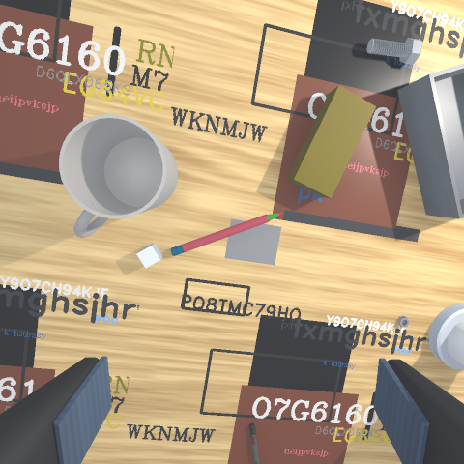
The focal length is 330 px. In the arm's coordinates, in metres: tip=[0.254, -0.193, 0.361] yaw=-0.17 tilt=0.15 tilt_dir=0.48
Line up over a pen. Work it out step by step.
Pen: at (222, 234)
Where the gripper would land: (216, 238)
Offset right in the picture ≈ 0.007 m
Offset up in the picture ≈ 0.004 m
Picture right, in the arm's axes = (cos(yaw), sin(yaw)) = (cos(-0.17), sin(-0.17)) = (0.986, -0.169)
Picture up, in the arm's axes = (-sin(yaw), cos(yaw)) = (0.169, 0.986)
Move = offset right * picture right + offset up * picture up = 0.007 * (0.986, -0.169) + 0.004 * (0.169, 0.986) = (0.008, 0.003) m
Goal = tip + move = (0.254, -0.193) + (0.008, 0.003) = (0.262, -0.190) m
Distance to move = sqrt(0.008^2 + 0.003^2) = 0.009 m
Lined up before the move (within 0.02 m)? 0.009 < 0.02, so yes
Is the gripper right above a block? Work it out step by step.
Block: at (331, 142)
Where the gripper would land: (216, 238)
Offset right in the picture ≈ 0.128 m
Offset up in the picture ≈ 0.112 m
Picture right, in the arm's axes = (cos(yaw), sin(yaw)) = (cos(-0.17), sin(-0.17)) = (0.986, -0.169)
Picture up, in the arm's axes = (-sin(yaw), cos(yaw)) = (0.169, 0.986)
Move = offset right * picture right + offset up * picture up = 0.128 * (0.986, -0.169) + 0.112 * (0.169, 0.986) = (0.145, 0.089) m
Goal = tip + move = (0.254, -0.193) + (0.145, 0.089) = (0.399, -0.104) m
Distance to move = sqrt(0.145^2 + 0.089^2) = 0.170 m
Lined up (within 0.02 m)? 0.170 >= 0.02, so no
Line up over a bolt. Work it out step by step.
Bolt: at (396, 49)
Where the gripper would land: (216, 238)
Offset right in the picture ≈ 0.207 m
Offset up in the picture ≈ 0.222 m
Picture right, in the arm's axes = (cos(yaw), sin(yaw)) = (cos(-0.17), sin(-0.17)) = (0.986, -0.169)
Picture up, in the arm's axes = (-sin(yaw), cos(yaw)) = (0.169, 0.986)
Move = offset right * picture right + offset up * picture up = 0.207 * (0.986, -0.169) + 0.222 * (0.169, 0.986) = (0.242, 0.184) m
Goal = tip + move = (0.254, -0.193) + (0.242, 0.184) = (0.496, -0.009) m
Distance to move = sqrt(0.242^2 + 0.184^2) = 0.304 m
Lined up before the move (within 0.02 m)? 0.304 >= 0.02, so no
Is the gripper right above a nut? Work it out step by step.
Nut: at (405, 322)
Where the gripper would land: (216, 238)
Offset right in the picture ≈ 0.259 m
Offset up in the picture ≈ -0.119 m
Picture right, in the arm's axes = (cos(yaw), sin(yaw)) = (cos(-0.17), sin(-0.17)) = (0.986, -0.169)
Picture up, in the arm's axes = (-sin(yaw), cos(yaw)) = (0.169, 0.986)
Move = offset right * picture right + offset up * picture up = 0.259 * (0.986, -0.169) + (-0.119) * (0.169, 0.986) = (0.235, -0.161) m
Goal = tip + move = (0.254, -0.193) + (0.235, -0.161) = (0.489, -0.354) m
Distance to move = sqrt(0.235^2 + (-0.161)^2) = 0.285 m
Lined up (within 0.02 m)? 0.285 >= 0.02, so no
